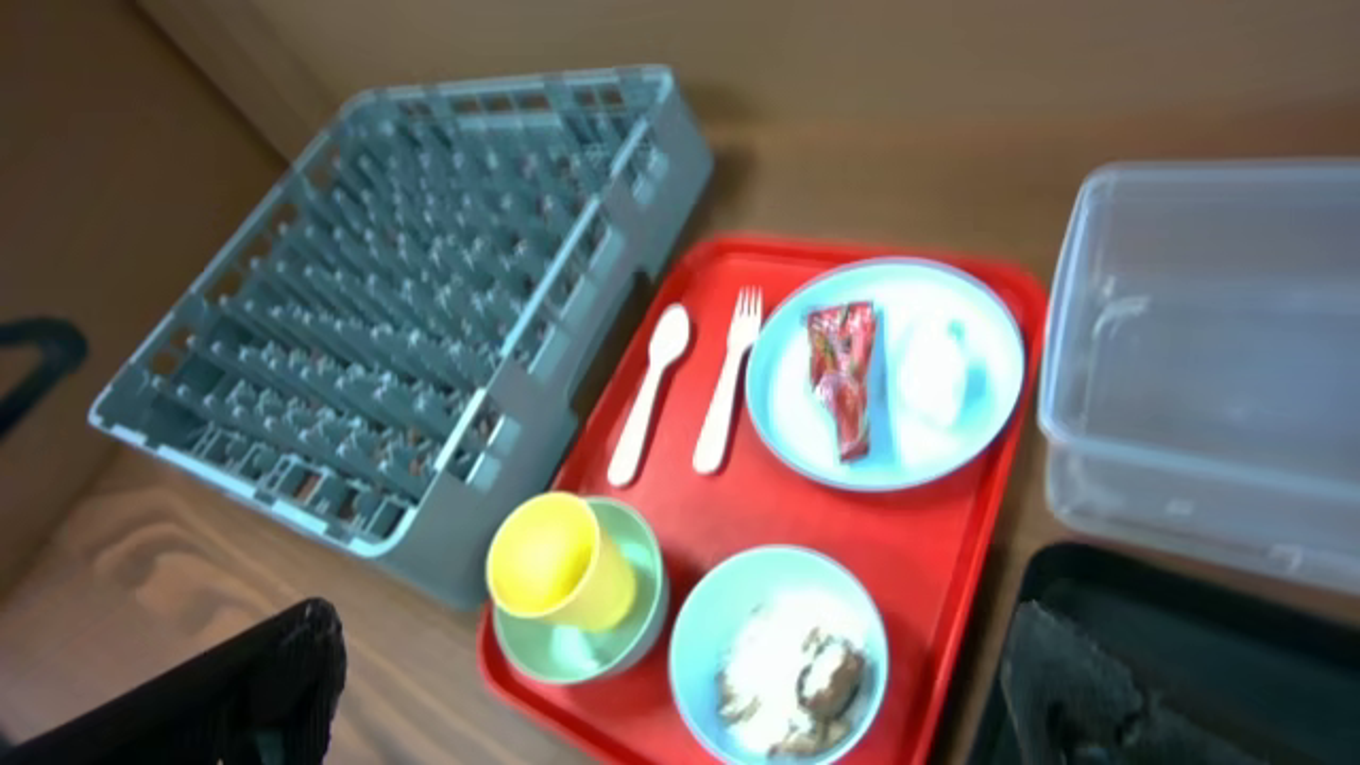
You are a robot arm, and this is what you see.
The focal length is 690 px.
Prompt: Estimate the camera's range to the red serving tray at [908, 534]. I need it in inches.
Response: ~16.7 in.

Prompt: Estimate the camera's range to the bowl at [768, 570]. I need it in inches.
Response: ~16.8 in.

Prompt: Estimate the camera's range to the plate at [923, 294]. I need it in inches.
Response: ~19.7 in.

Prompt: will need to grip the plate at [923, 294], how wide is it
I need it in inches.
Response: ~7.3 in.

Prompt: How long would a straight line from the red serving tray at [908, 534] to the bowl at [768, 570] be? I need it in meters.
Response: ~0.090 m.

